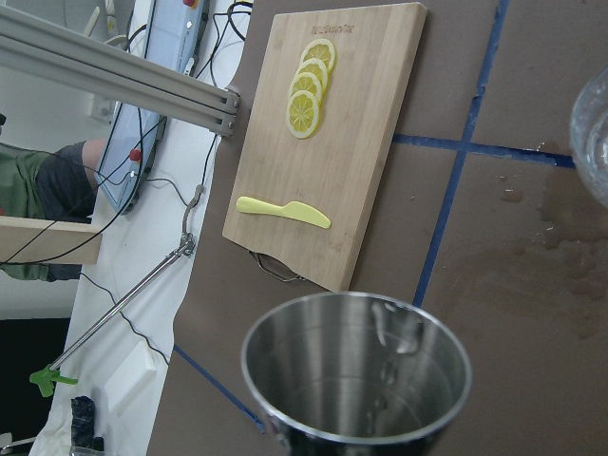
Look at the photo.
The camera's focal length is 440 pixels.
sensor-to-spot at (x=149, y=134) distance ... 102.7 cm
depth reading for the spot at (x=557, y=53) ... 38.6 cm
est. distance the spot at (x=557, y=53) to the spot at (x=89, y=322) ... 123.8 cm
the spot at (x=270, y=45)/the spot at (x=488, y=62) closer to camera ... The spot at (x=488, y=62)
